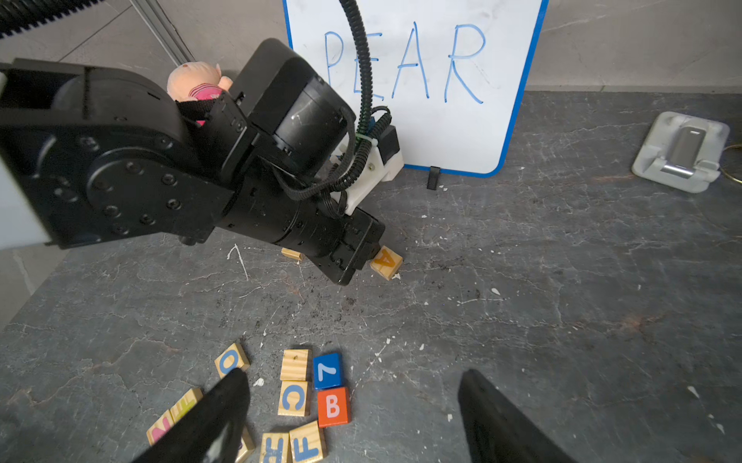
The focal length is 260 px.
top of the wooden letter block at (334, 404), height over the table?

About 1.6cm

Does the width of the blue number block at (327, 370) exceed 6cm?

No

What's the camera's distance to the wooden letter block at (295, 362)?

About 28.8cm

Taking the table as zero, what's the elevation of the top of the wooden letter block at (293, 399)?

About 1.5cm

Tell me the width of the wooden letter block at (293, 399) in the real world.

About 3.1cm

